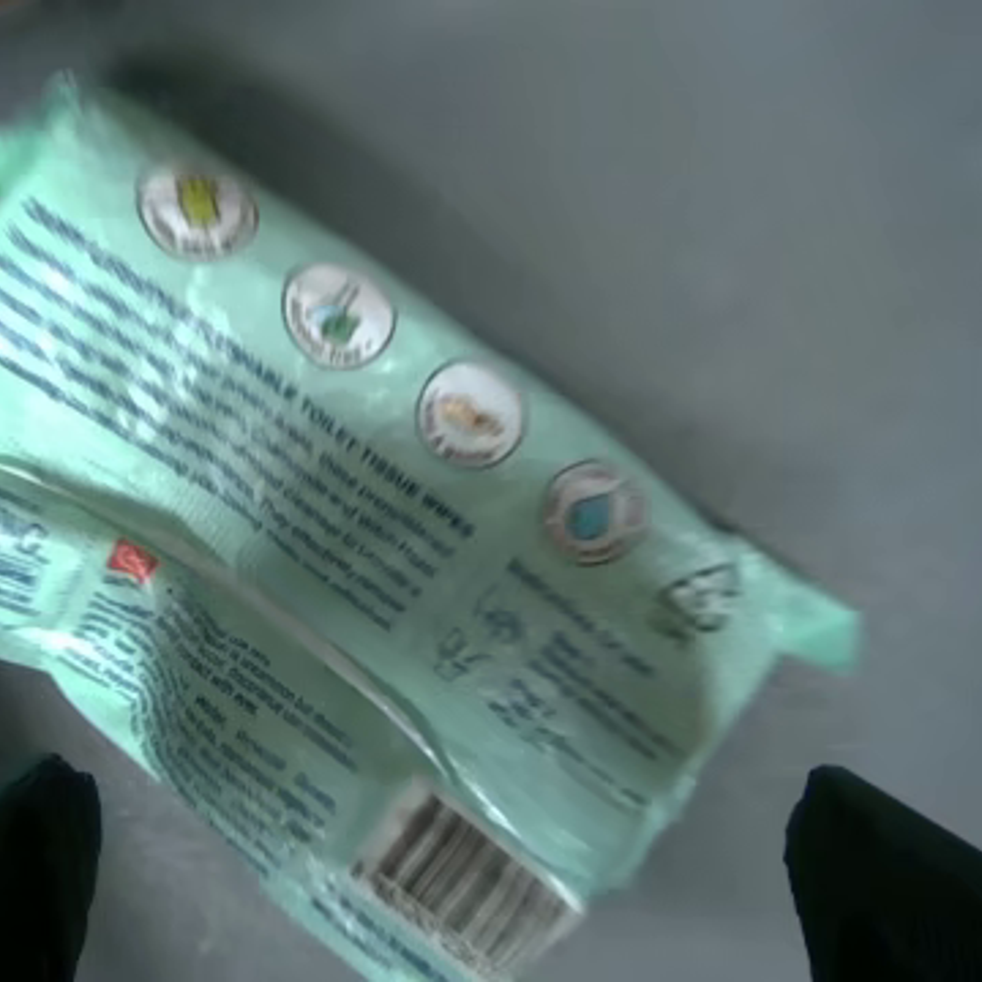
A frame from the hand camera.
Q: The green packet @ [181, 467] is to the right of the end effector, true?
A. No
B. Yes
A: A. No
Q: Figure out if the end effector must move up or down in its own image frame to point at the green packet.
A. down
B. up
A: B. up
Q: For this image, determine the depth of the green packet.
A. 10.4 cm
B. 27.9 cm
C. 17.0 cm
A: A. 10.4 cm
